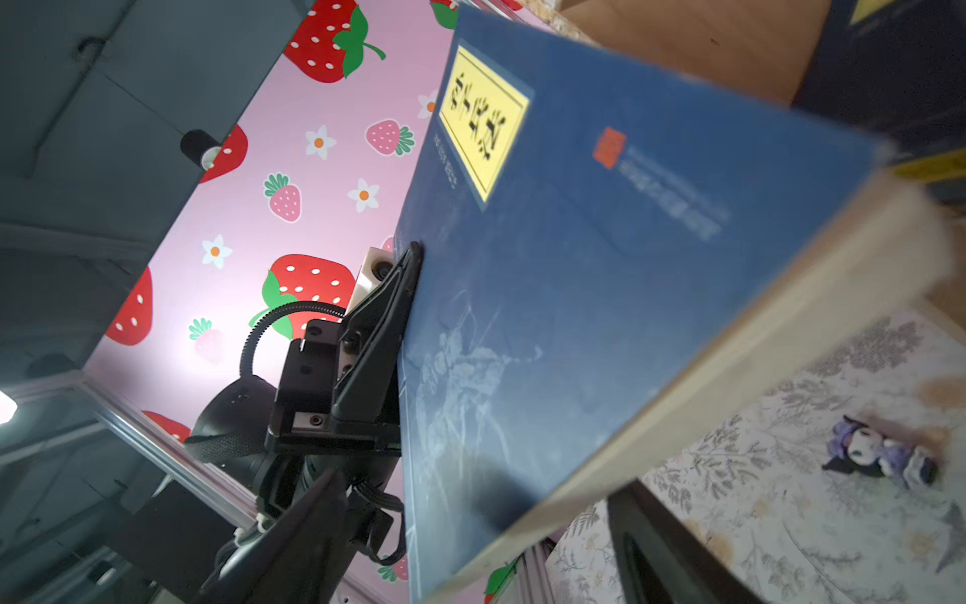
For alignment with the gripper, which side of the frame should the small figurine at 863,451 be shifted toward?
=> left
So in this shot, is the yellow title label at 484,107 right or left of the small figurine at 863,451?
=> left
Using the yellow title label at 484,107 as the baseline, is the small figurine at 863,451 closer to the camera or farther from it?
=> farther
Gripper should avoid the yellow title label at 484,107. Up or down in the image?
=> down
